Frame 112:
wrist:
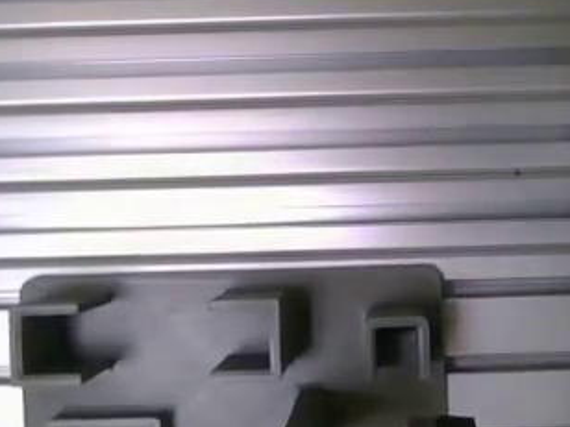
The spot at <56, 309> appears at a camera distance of 35.3 cm.
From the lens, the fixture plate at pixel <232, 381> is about 37.8 cm away.
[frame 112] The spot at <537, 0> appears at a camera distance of 36.0 cm.
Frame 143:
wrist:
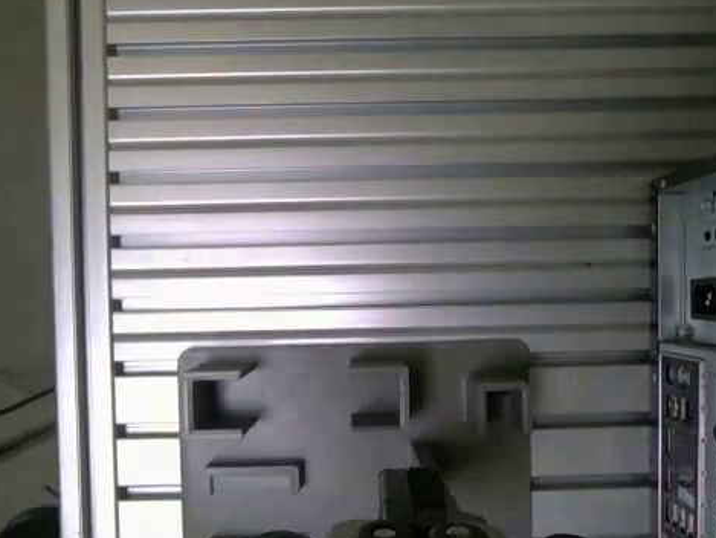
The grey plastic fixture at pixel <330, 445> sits 36.6 cm from the camera.
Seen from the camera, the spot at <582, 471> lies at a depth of 37.2 cm.
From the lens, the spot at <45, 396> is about 117.9 cm away.
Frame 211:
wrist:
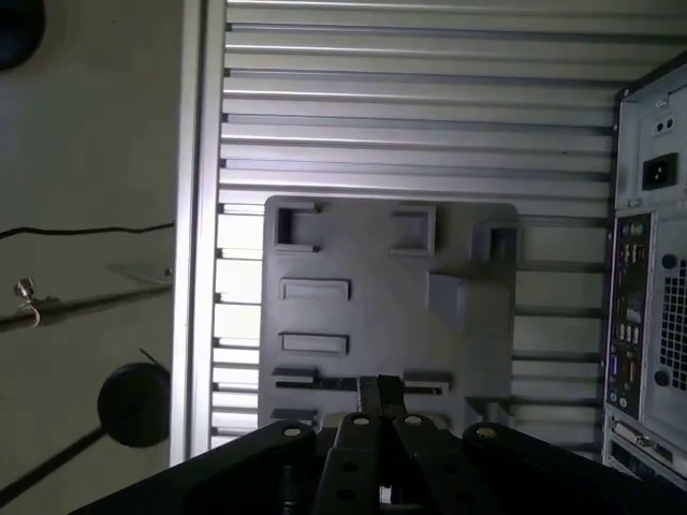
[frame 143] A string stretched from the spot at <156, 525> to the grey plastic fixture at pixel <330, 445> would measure 12.3 cm.
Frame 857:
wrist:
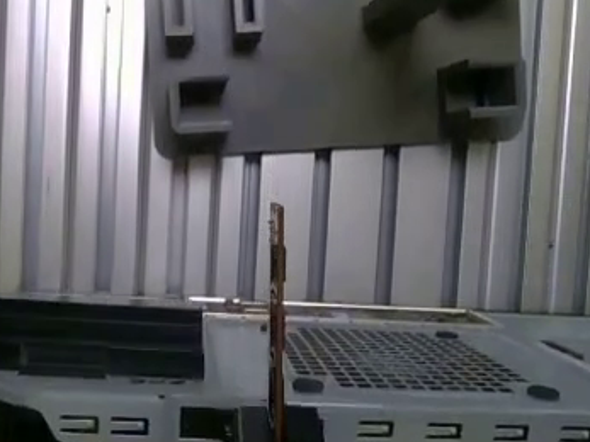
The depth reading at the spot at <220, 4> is 35.7 cm.
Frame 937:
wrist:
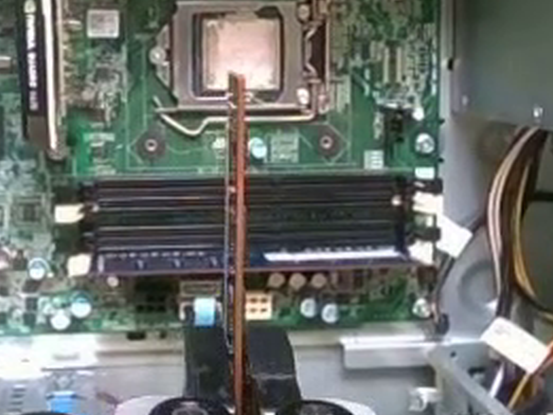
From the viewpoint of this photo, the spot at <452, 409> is 38.7 cm away.
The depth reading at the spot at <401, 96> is 36.8 cm.
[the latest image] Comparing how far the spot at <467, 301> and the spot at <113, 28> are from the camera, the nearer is the spot at <113, 28>.
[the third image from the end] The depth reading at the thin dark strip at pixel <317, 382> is 36.0 cm.
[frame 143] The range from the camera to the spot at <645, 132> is 37.8 cm.
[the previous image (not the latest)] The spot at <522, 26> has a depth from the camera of 39.7 cm.
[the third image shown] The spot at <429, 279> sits 35.6 cm from the camera.
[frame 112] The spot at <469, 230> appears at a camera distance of 36.8 cm.
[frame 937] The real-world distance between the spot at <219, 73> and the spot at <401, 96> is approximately 8.1 cm.
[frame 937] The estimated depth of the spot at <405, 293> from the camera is 38.7 cm.
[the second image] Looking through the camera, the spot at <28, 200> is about 119.5 cm away.
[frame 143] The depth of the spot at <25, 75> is 120.5 cm.
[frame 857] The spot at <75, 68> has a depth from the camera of 34.9 cm.
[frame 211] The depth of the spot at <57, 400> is 121.2 cm.
